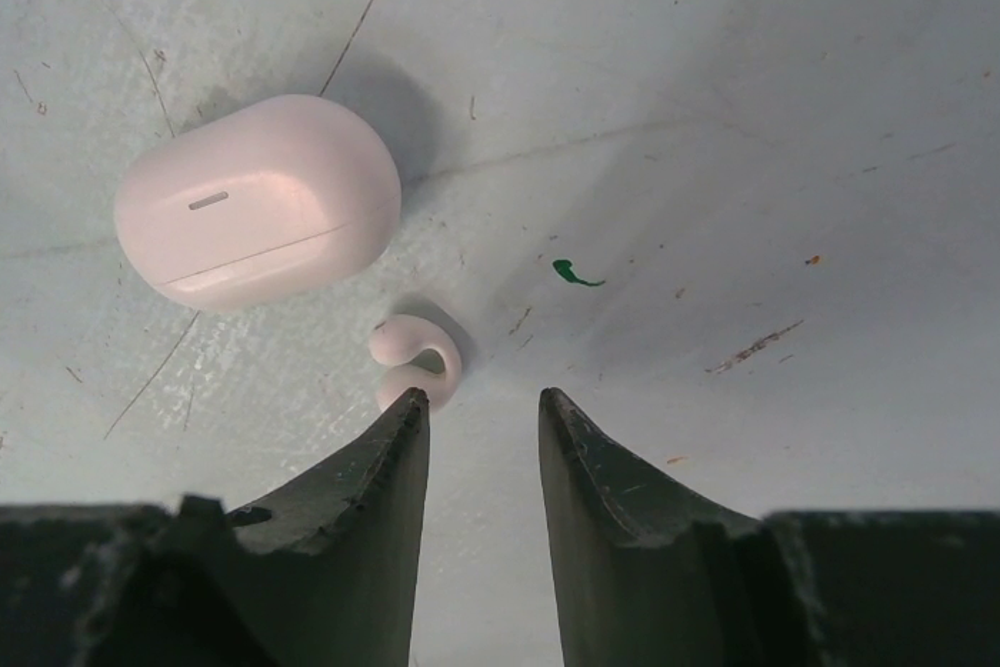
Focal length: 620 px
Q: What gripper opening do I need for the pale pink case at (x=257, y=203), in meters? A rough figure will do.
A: 0.04 meters
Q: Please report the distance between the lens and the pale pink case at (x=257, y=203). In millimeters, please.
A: 121 millimeters
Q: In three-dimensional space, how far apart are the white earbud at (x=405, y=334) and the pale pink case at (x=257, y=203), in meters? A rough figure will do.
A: 0.05 meters
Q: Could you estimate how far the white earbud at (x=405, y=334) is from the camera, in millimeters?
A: 154 millimeters
